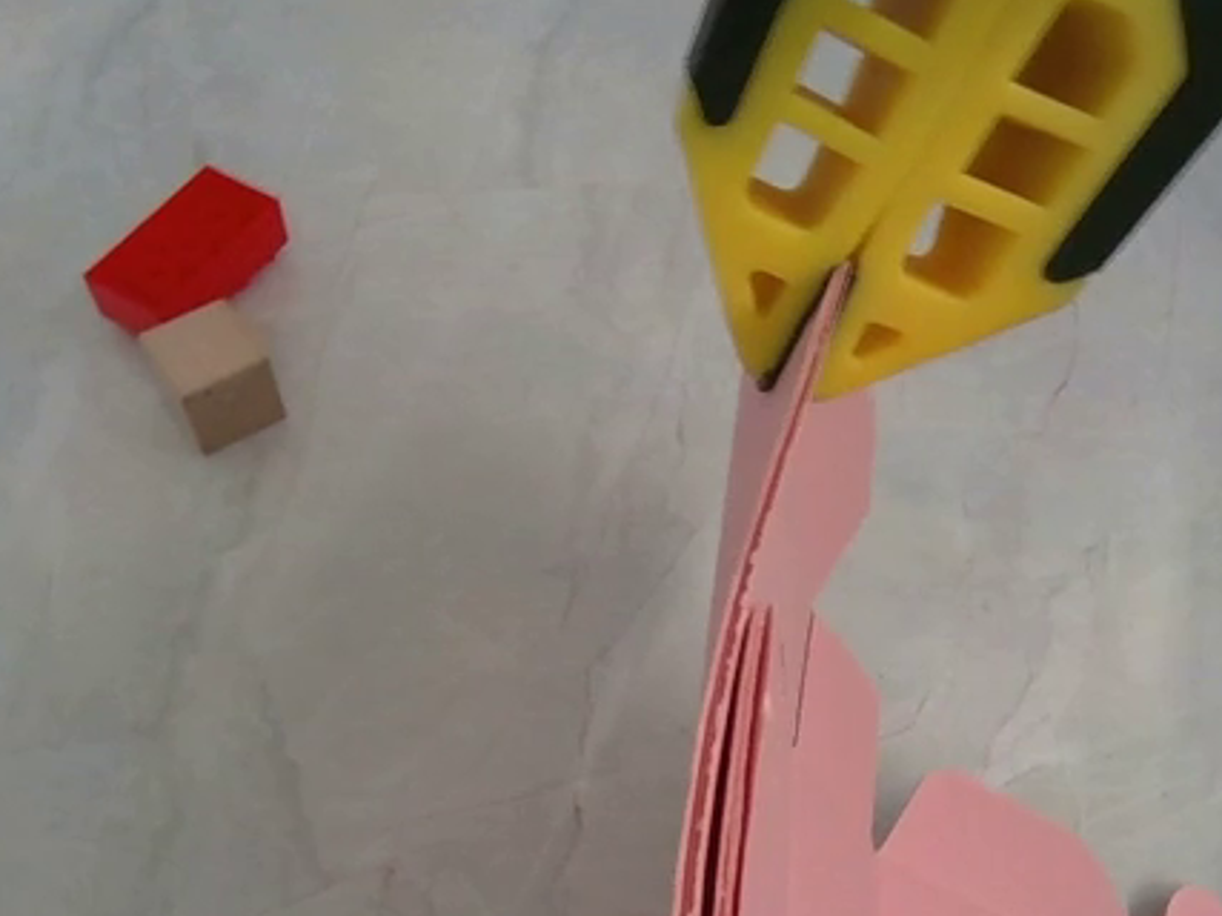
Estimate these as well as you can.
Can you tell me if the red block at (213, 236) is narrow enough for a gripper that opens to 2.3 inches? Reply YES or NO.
YES
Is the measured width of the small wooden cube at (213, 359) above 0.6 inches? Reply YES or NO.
YES
